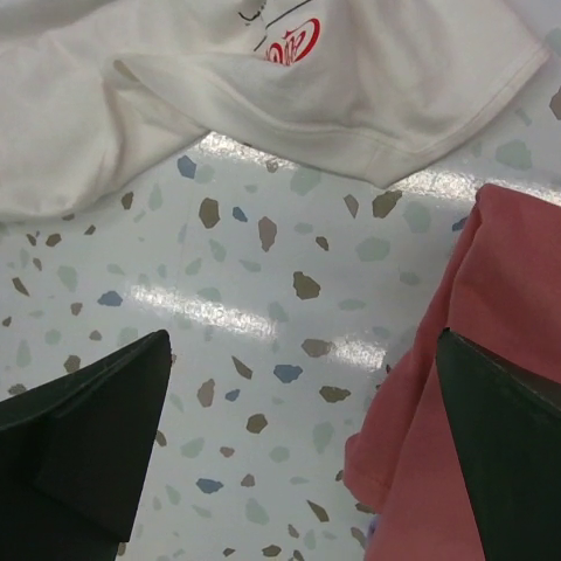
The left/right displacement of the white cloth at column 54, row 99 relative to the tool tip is 15.5 cm left.
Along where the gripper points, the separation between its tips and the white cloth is 18.7 cm.
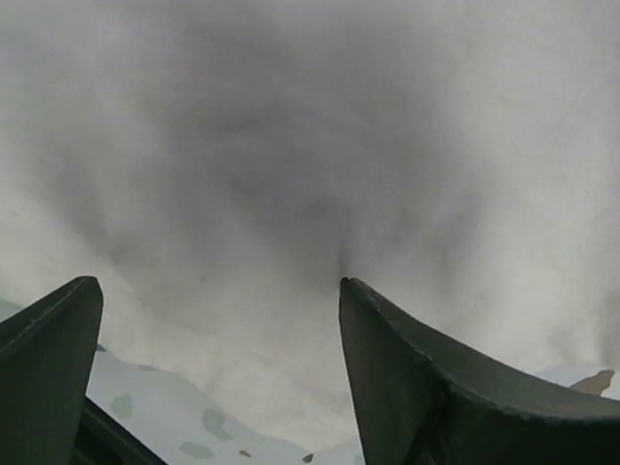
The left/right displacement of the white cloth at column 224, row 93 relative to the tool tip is 0.3 cm right.
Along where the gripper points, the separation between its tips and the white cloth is 2.8 cm.
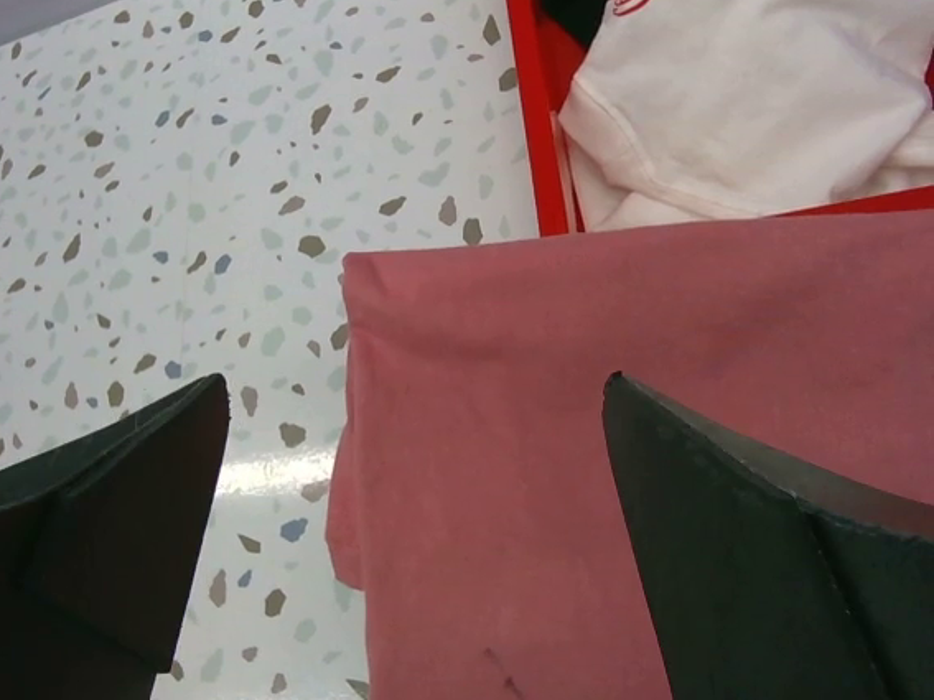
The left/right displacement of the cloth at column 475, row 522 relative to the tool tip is 2.5 cm right.
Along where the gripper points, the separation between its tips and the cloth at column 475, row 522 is 2.8 cm.
